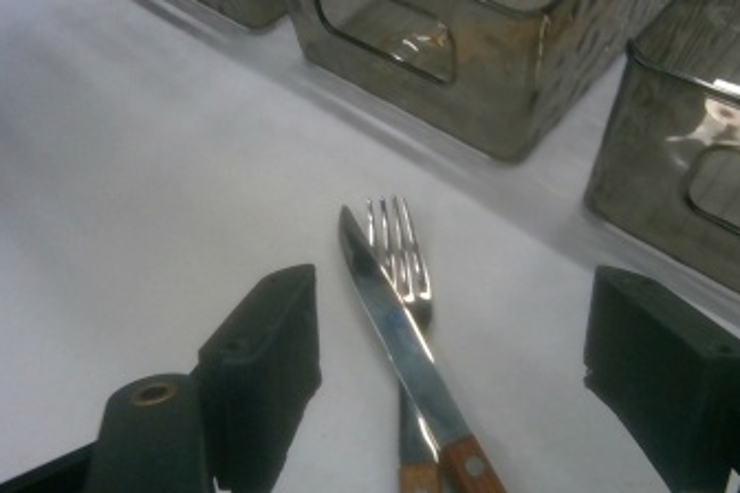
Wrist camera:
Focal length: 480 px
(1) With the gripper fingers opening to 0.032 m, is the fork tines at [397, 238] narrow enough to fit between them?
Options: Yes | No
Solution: Yes
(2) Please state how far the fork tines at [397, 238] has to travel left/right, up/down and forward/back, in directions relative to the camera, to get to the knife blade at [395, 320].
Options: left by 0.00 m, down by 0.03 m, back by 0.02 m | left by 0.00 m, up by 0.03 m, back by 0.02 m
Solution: left by 0.00 m, down by 0.03 m, back by 0.02 m
